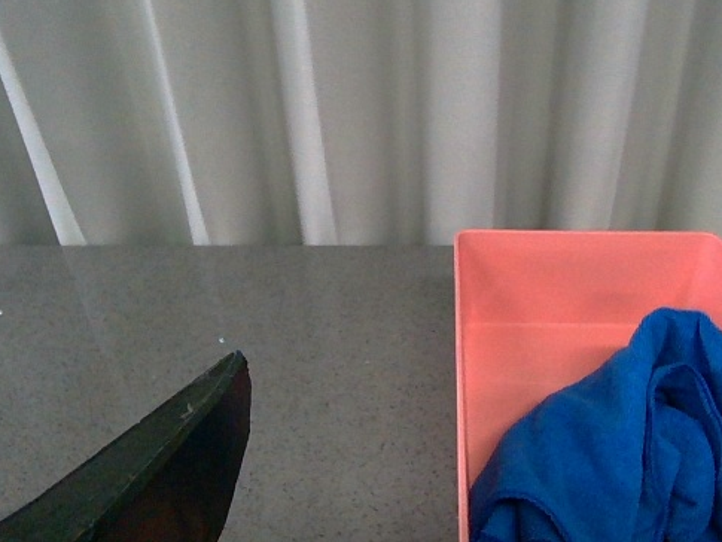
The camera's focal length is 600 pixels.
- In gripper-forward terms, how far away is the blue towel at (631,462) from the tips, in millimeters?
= 172
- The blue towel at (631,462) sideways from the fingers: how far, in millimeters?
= right: 111
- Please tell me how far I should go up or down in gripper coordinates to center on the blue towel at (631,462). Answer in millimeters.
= down: 233
